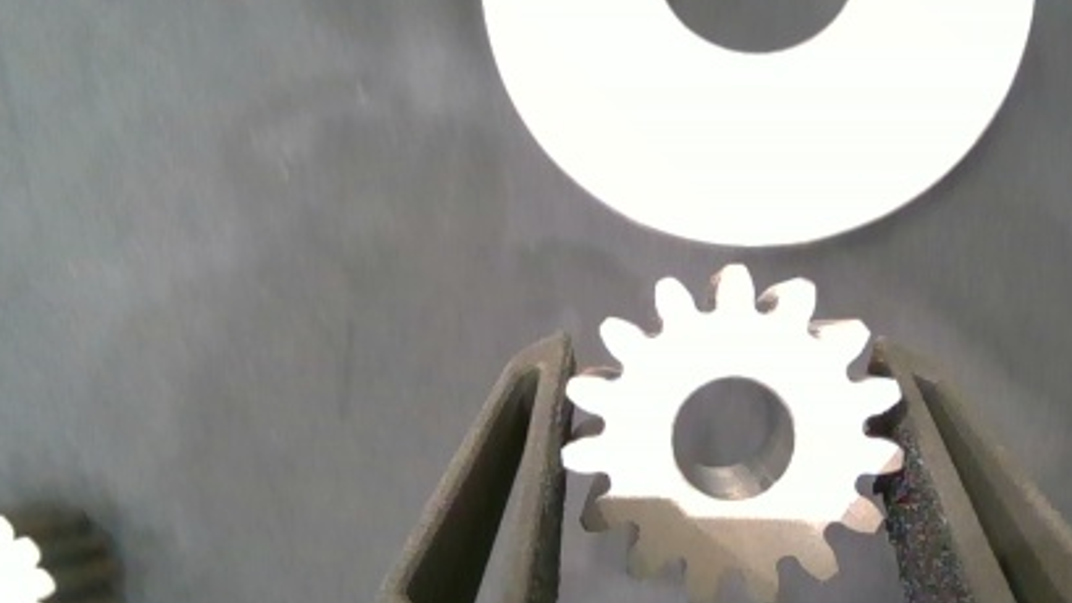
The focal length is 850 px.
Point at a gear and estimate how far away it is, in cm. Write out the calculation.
Pixel: (737, 515)
Edge pixels: (732, 266), (732, 567)
Size in pixels = 567 − 266 = 301 px
Actual size ≈ 3.6 cm
Depth = focal length × actual size / size in pixels = 850 × 3.6 / 301 = 10.2 cm
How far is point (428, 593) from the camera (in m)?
0.08
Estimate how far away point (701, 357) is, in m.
0.10
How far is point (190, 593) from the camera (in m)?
0.22
